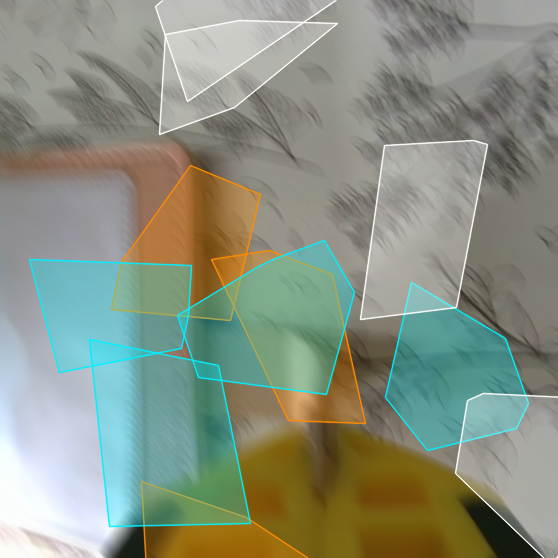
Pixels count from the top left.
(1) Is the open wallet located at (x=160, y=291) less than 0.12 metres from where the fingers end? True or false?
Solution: True.
